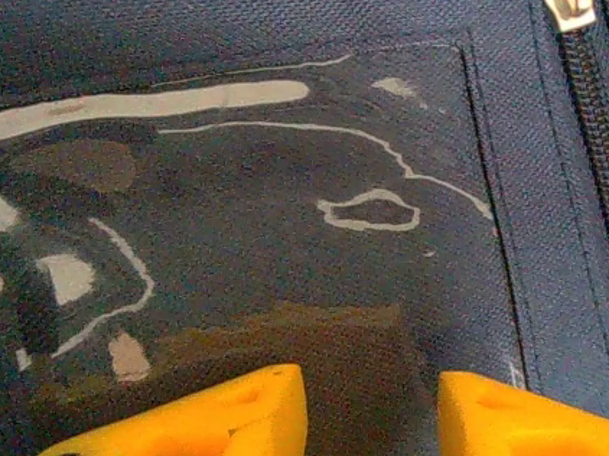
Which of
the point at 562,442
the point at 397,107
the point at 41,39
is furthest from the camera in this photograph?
the point at 397,107

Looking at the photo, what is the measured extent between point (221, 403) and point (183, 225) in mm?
33

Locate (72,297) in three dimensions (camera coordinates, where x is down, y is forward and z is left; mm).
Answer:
(11, 95, 37)

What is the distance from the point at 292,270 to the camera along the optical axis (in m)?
0.107

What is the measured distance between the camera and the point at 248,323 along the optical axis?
0.104 m

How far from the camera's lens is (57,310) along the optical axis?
0.095m

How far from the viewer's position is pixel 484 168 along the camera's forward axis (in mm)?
120

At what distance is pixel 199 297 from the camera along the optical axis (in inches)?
3.98

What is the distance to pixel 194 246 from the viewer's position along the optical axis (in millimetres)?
101

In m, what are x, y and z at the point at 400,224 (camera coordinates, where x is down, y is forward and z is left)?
(-0.001, 0.114, -0.019)

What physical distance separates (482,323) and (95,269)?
0.076 m

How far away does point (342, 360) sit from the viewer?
11.0 centimetres

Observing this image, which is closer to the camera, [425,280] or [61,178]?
[61,178]

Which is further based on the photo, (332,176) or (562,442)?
(332,176)

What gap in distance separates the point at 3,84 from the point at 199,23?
0.108 feet

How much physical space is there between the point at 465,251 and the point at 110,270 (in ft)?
0.226

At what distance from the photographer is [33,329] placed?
0.308 feet
